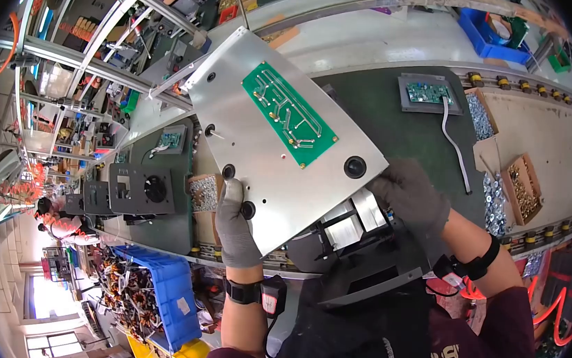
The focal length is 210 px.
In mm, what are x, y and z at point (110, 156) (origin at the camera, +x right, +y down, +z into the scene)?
(-1356, -191, 1224)

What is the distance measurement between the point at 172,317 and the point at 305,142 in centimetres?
84.1

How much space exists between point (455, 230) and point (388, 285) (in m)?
0.113

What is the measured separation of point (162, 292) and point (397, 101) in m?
1.043

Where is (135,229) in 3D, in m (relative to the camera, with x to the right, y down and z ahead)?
(-0.897, 0.289, 1.006)

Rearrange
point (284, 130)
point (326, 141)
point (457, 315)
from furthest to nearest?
point (457, 315) > point (284, 130) > point (326, 141)

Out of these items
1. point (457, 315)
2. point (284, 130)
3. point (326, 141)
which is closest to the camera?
point (326, 141)

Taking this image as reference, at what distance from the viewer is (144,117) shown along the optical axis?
3.518ft

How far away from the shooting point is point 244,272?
0.289 m

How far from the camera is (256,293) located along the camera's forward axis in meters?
0.285

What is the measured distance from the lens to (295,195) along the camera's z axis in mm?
799

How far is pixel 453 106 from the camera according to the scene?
45.1cm

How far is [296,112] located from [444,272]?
330 millimetres

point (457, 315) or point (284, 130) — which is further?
point (457, 315)

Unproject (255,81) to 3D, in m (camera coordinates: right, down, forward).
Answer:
(-0.052, -0.166, 0.335)

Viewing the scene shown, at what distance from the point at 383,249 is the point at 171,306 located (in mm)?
793

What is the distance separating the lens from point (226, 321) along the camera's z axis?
11.12 inches

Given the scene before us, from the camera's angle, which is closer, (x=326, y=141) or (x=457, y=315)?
(x=326, y=141)

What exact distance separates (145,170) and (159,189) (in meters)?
0.103

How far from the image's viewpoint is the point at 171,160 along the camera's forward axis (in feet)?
3.042

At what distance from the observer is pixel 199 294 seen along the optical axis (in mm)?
1129

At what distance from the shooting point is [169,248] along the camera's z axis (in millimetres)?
845
